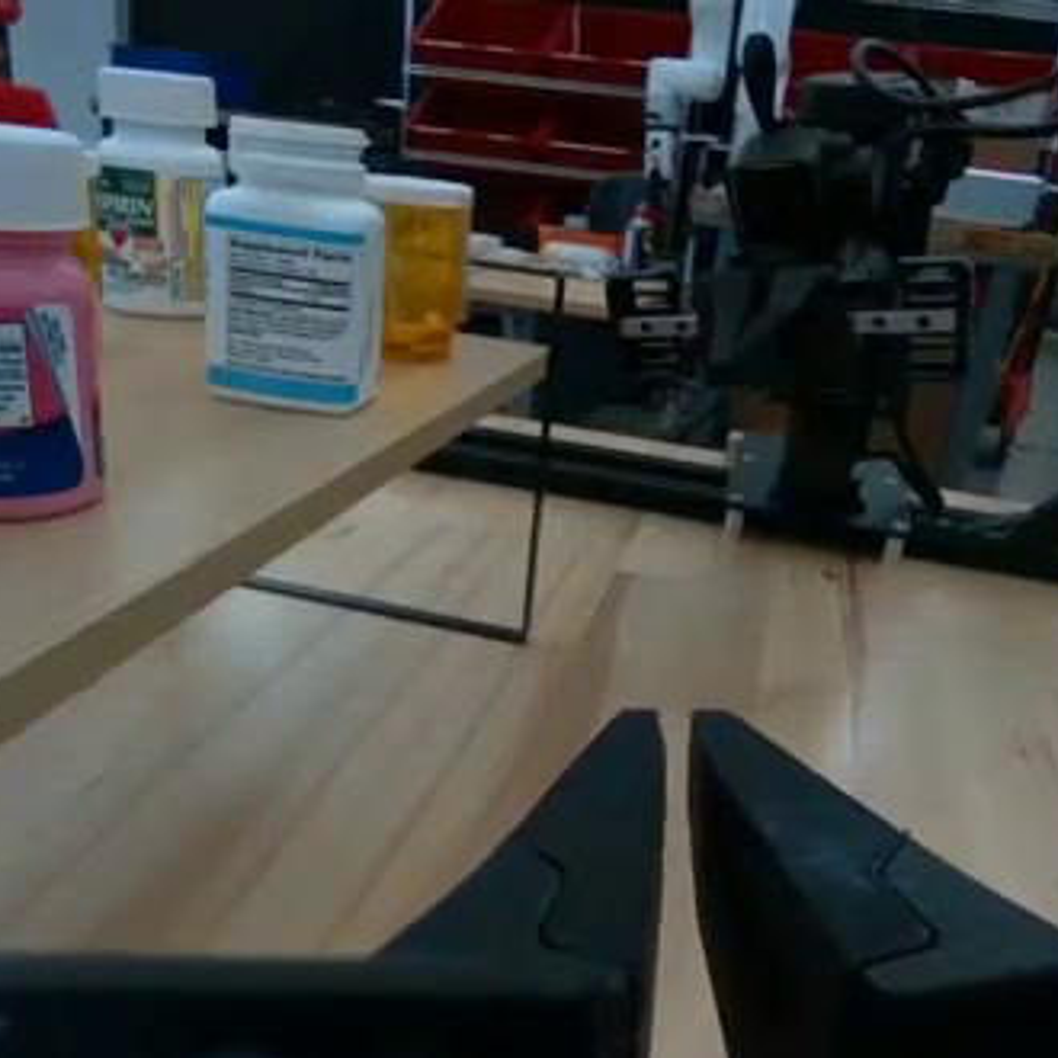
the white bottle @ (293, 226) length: 3.2 in
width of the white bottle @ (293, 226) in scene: 2.0 in
